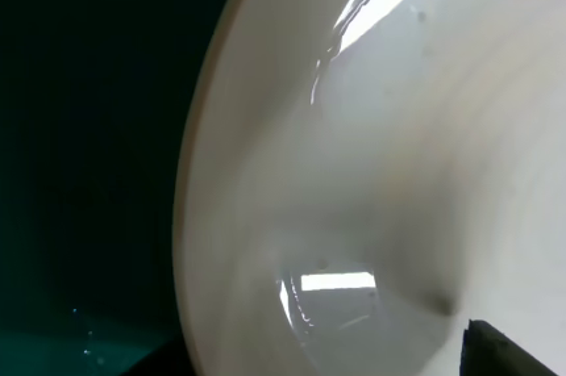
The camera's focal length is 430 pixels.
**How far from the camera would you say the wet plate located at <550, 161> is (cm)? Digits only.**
10.0

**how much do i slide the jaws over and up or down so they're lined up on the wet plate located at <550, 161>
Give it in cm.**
5.0 to the right; 3.4 up

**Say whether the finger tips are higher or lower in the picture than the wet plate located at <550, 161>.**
lower

